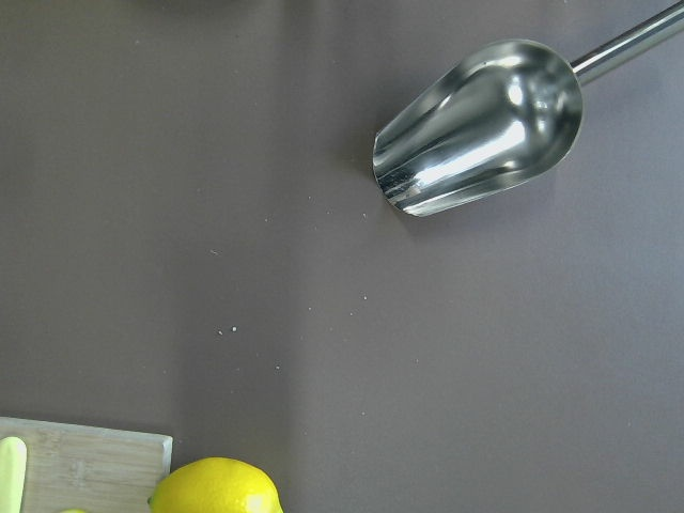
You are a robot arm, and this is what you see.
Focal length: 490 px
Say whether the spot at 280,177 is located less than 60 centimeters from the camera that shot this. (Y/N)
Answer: Y.
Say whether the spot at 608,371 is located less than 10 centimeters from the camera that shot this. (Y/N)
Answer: N.
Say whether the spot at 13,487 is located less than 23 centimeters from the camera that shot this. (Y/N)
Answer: N.
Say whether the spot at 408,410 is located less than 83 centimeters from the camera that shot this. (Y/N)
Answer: Y.
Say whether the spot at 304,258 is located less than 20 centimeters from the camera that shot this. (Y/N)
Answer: N.
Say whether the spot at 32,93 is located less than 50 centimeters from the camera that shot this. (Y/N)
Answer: Y.
